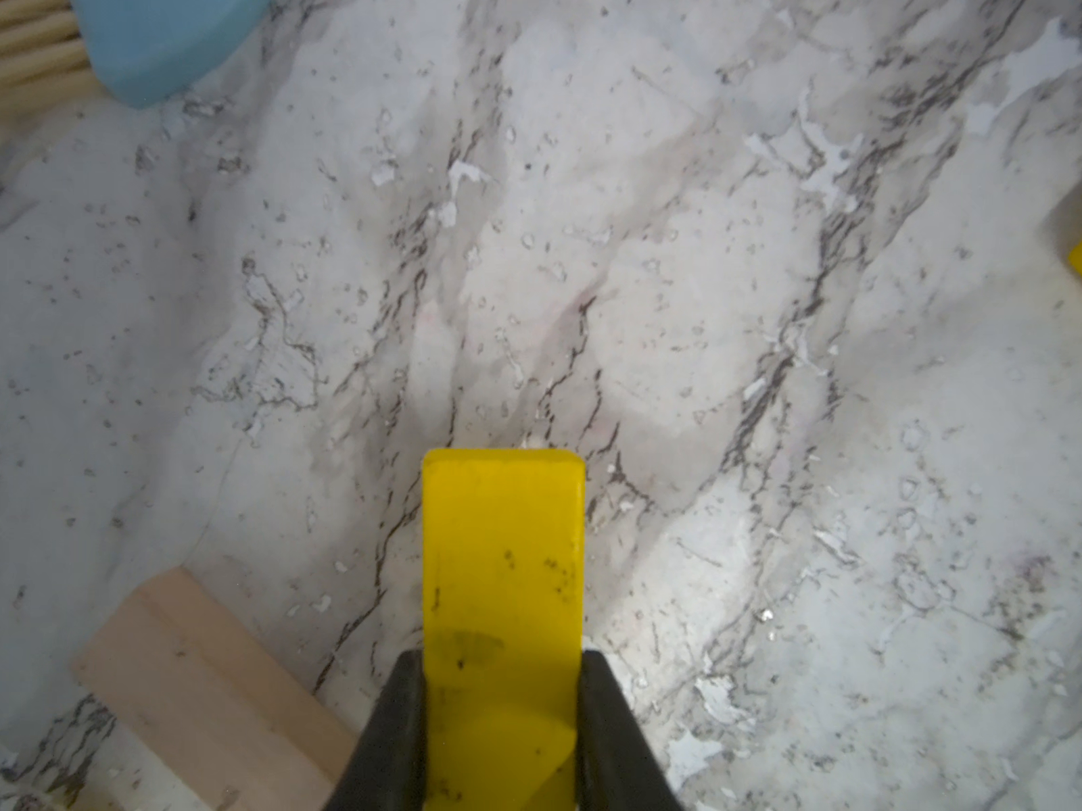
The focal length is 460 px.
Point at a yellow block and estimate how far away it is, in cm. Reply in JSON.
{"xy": [500, 499], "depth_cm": 7.7}
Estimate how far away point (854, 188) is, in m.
0.12
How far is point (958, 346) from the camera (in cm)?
11.5
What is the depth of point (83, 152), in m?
0.11
